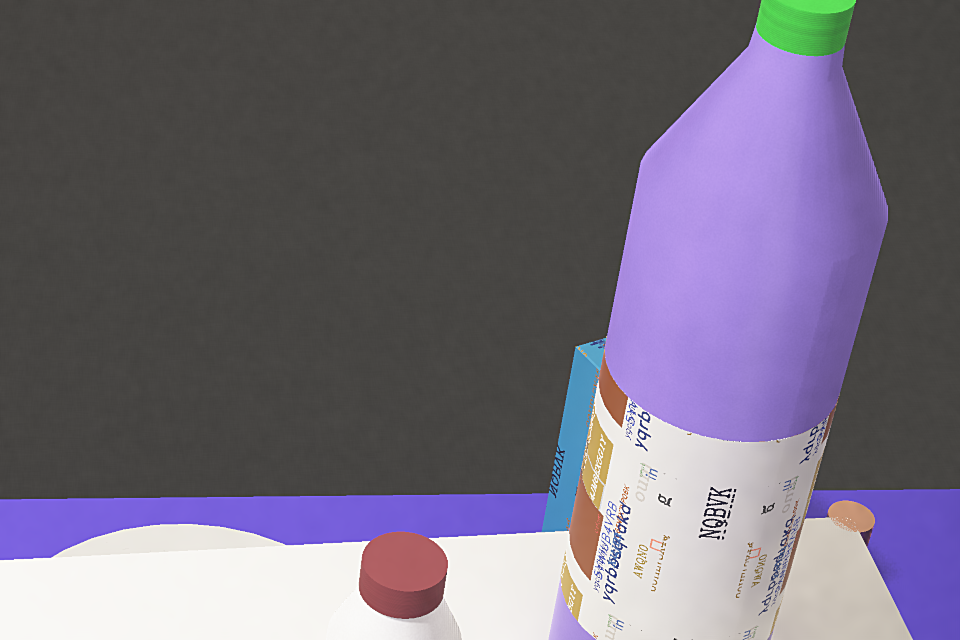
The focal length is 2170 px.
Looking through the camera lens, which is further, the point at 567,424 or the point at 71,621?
the point at 567,424

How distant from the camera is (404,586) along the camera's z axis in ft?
2.421

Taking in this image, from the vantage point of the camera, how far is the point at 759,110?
71.6 centimetres

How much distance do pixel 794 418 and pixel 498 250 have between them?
1825mm

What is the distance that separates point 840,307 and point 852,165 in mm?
51

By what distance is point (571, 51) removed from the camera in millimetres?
2997

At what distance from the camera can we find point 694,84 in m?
2.964

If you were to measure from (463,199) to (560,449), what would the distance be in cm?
154.0

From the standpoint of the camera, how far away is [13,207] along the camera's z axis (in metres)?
2.538

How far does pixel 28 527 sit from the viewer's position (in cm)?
120.7

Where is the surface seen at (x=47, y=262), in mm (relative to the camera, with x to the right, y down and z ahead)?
(-491, -65, 2459)

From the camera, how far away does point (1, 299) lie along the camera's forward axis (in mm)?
2394

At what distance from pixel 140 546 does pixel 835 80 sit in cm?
59.3

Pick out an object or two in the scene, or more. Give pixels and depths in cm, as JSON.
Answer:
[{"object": "bottle", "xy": [726, 345], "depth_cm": 74.3}]

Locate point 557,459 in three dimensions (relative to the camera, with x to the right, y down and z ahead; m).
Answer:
(0.041, 0.074, 1.148)

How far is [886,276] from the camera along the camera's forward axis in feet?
8.666

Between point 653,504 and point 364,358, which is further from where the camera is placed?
point 364,358

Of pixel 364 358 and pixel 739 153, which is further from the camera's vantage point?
pixel 364 358
